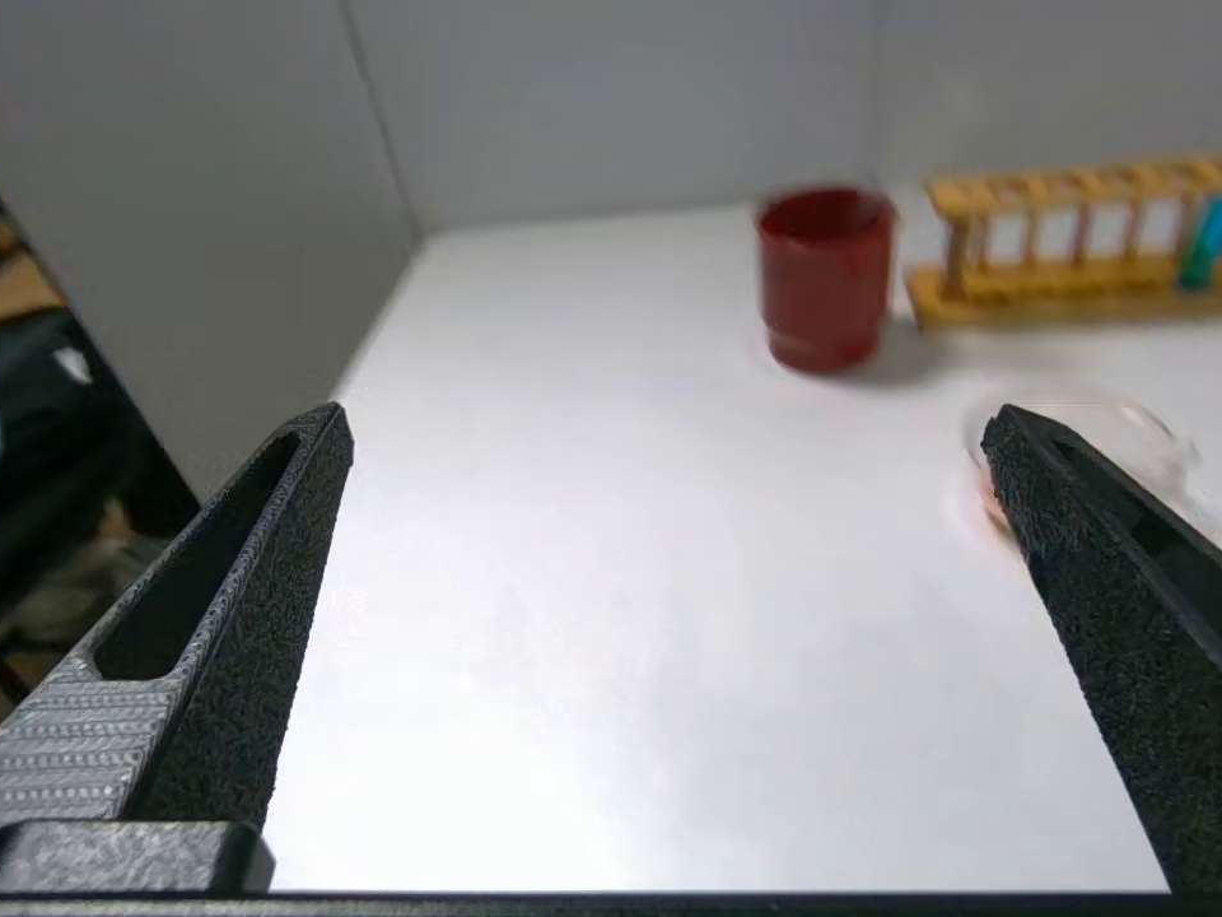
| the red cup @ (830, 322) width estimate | 0.071 m |
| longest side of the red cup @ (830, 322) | 0.114 m |
